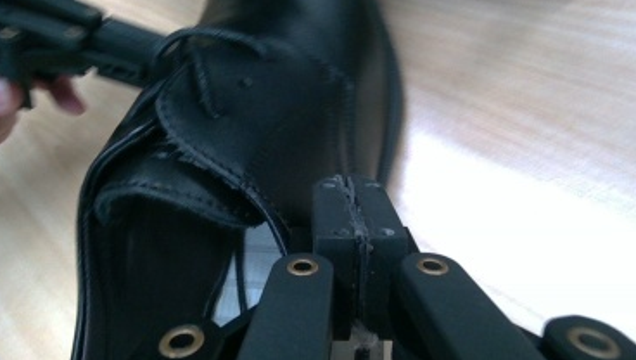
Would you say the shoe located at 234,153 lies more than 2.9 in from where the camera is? yes
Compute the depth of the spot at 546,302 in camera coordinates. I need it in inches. 5.7 in
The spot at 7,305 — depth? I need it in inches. 9.8 in
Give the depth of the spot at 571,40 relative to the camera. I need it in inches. 6.7 in
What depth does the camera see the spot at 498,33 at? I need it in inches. 7.3 in
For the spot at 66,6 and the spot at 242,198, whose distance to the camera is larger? the spot at 66,6
